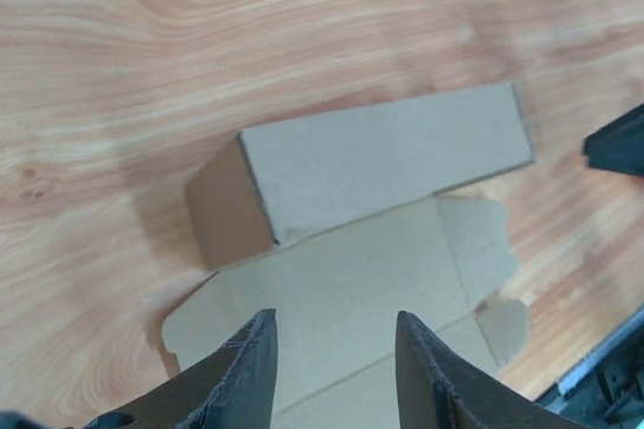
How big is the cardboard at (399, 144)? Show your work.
Real size ≈ 19.4 cm
Edge pixels: (190, 212), (517, 107)
Size in pixels = √((517 − 190)² + (212 − 107)²) = 343 px
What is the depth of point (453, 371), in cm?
9.9
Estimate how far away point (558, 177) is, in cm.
45.7
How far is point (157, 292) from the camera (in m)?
0.278
